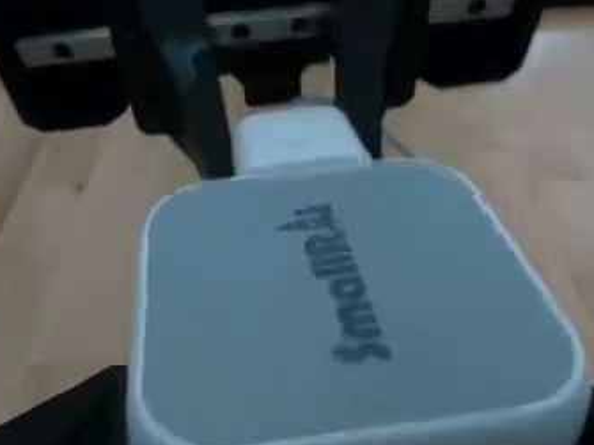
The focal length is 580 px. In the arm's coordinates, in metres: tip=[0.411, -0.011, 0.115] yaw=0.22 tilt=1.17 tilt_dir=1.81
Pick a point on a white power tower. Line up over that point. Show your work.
White power tower: pixel (346, 305)
Going straight down, the gripper lands at: (317, 385)
Error right in the image ≈ 0.002 m
Error up in the image ≈ -0.012 m, after correcting for the viewing angle (in raw pixels, the point is above the landing spot)
Image right, in the arm's axes = (cos(yaw), sin(yaw)) = (cos(0.22), sin(0.22)) = (0.976, 0.218)
Image up, in the arm's axes = (-sin(yaw), cos(yaw)) = (-0.218, 0.976)
Move = error right × image right + error up × image up = 0.002 × (0.976, 0.218) + (-0.012) × (-0.218, 0.976) = (0.005, -0.011) m
Goal = tip + move = (0.411, -0.011) + (0.005, -0.011) = (0.416, -0.022) m
Length of the move = √(0.005² + (-0.011)²) = 0.012 m
Lined up before the move (within 0.02 m)? 0.012 < 0.02, so yes
